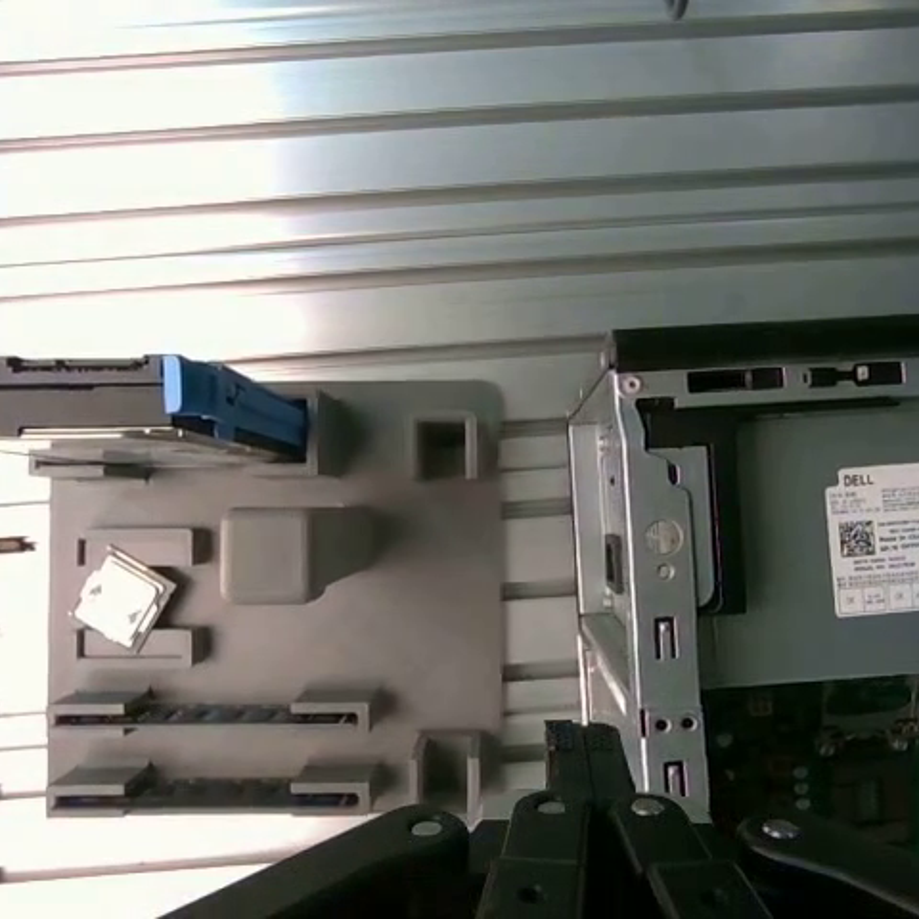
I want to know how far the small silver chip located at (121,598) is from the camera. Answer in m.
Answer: The estimated depth of the small silver chip located at (121,598) from the camera is 0.350 m.
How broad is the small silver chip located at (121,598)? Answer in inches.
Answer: To fit around the small silver chip located at (121,598), the fingers should spread 1.4 in.
